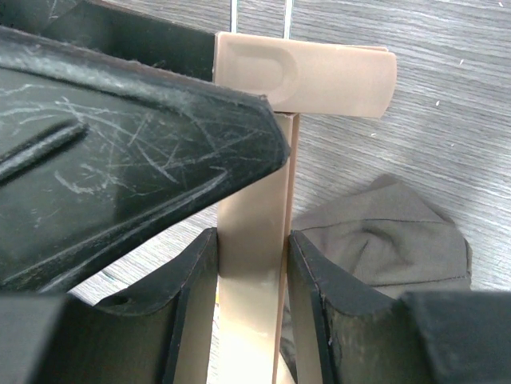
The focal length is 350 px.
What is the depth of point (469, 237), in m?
0.21
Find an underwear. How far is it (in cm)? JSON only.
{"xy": [387, 232], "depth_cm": 21.2}
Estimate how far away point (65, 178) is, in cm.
6.1
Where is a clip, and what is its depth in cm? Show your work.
Location: (304, 77)
Endpoints: (215, 68), (395, 86)
Span in the image = √((395 − 215)² + (86 − 68)²) = 181 px
Actual span ≈ 5.7 cm
Depth = focal length × actual span ÷ span in the image = 350 × 5.7 ÷ 181 = 11.0 cm
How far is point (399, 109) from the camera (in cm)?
22.7
